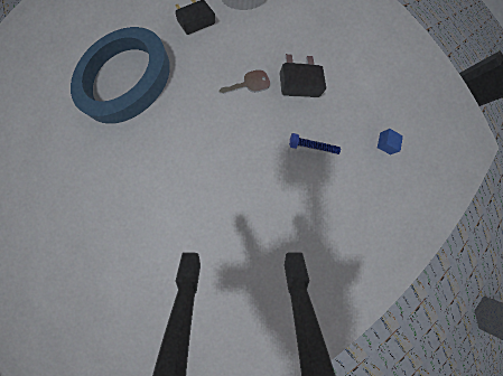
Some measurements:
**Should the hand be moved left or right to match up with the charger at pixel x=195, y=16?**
left

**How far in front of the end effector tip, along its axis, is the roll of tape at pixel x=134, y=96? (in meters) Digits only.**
0.131

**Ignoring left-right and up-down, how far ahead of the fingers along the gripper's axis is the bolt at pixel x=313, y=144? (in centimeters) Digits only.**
12.4

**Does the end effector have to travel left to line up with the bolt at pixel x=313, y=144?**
No.

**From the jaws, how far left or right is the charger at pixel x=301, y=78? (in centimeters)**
right: 5.5

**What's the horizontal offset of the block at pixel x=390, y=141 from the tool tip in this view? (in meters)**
right: 0.146

